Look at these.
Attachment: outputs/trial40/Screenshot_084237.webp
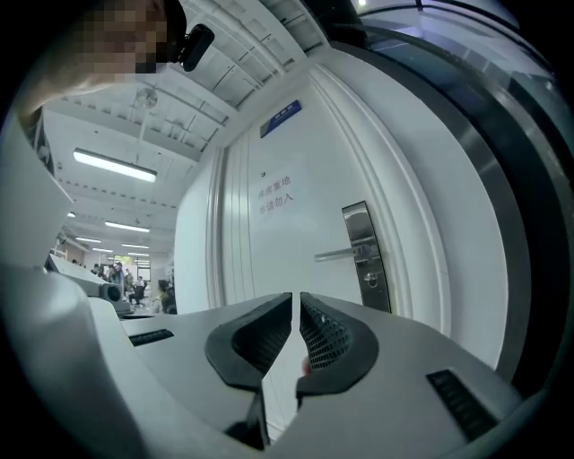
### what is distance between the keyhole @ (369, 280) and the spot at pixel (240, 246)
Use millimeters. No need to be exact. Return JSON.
{"estimate_mm": 560}

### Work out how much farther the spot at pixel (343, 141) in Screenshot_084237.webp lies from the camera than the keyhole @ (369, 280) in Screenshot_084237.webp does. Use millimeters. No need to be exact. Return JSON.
{"estimate_mm": 121}

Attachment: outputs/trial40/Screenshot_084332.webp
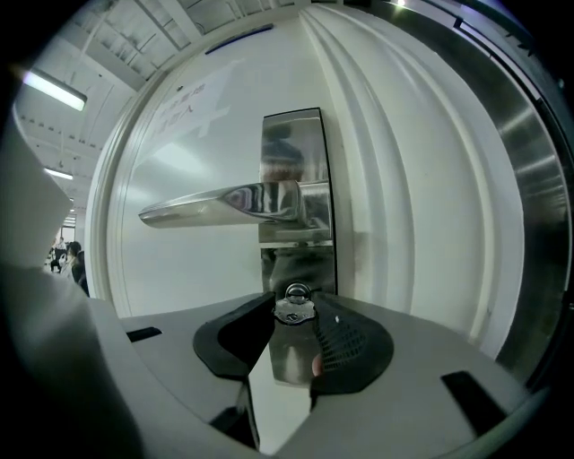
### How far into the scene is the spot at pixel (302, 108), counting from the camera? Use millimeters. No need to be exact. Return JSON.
{"estimate_mm": 143}

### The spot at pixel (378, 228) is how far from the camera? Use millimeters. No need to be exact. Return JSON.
{"estimate_mm": 90}

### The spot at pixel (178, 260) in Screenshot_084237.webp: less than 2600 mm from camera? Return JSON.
{"estimate": true}

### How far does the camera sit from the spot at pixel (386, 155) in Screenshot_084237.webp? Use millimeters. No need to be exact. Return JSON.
{"estimate_mm": 294}

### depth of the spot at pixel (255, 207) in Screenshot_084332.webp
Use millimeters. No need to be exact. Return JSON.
{"estimate_mm": 66}

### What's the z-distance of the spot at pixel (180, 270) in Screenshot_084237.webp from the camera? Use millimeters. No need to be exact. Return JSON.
{"estimate_mm": 1160}

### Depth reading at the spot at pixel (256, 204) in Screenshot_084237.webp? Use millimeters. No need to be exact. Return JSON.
{"estimate_mm": 632}

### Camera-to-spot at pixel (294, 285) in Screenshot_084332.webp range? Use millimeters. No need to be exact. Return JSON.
{"estimate_mm": 113}

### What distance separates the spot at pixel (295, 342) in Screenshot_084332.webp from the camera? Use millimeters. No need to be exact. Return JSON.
{"estimate_mm": 109}

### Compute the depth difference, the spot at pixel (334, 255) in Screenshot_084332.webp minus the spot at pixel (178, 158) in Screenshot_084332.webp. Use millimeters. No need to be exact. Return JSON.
{"estimate_mm": -70}

